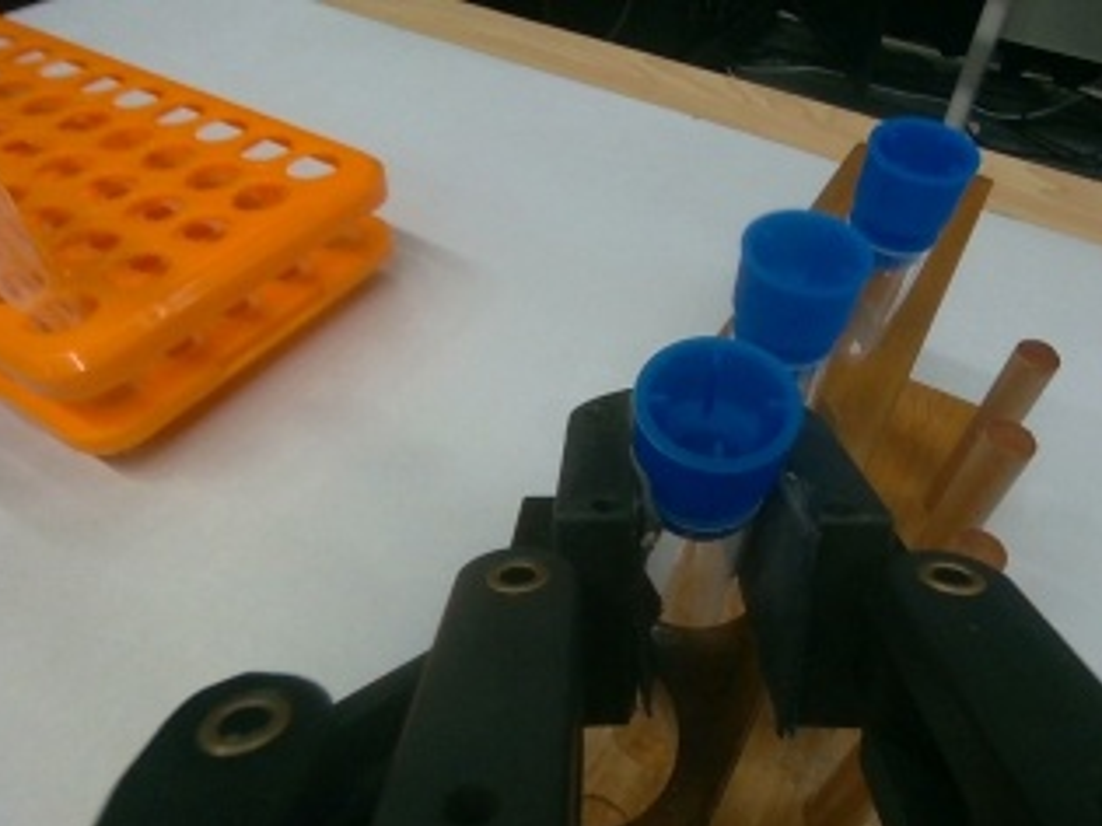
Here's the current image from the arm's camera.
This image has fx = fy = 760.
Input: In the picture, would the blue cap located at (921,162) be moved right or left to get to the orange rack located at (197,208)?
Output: Left.
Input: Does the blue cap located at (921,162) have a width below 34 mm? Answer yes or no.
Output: Yes.
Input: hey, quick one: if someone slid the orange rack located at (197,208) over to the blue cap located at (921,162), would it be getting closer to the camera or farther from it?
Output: Closer.
